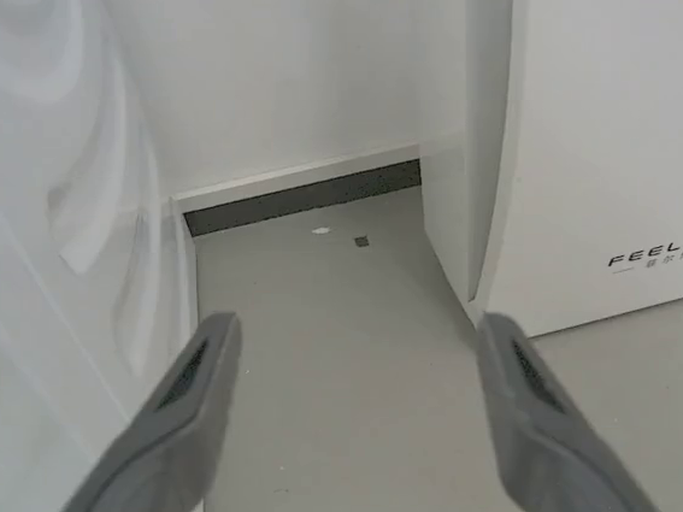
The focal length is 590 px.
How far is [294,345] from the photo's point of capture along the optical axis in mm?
663

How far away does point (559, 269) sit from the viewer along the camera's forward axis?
0.535 m

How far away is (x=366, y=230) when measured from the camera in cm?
80.9

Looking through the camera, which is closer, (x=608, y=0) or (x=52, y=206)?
(x=52, y=206)

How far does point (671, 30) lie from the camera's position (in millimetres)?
395

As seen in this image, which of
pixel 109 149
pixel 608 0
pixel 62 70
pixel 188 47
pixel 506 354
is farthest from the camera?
pixel 188 47

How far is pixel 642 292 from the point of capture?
0.586 m

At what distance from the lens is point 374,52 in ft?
2.442

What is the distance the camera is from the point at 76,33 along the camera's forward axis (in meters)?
0.498

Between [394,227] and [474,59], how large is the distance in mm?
379

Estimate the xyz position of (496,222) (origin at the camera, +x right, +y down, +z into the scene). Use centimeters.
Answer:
(12.9, -2.8, 49.4)

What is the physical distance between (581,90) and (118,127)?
406 mm

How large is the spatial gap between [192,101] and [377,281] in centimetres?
31.7

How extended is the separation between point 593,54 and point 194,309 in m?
0.499

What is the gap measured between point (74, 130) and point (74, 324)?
0.545 ft

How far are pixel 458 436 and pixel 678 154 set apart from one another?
0.996 ft

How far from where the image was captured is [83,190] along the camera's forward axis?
0.411m

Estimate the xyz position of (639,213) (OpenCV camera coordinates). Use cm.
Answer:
(25.4, -3.6, 50.5)

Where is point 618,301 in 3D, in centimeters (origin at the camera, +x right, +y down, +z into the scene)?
(27.8, 4.6, 59.0)

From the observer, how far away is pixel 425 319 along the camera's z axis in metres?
0.665

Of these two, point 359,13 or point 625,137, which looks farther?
point 359,13

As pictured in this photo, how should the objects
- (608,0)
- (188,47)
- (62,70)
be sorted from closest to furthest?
(608,0) → (62,70) → (188,47)

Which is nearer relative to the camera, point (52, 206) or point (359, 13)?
point (52, 206)
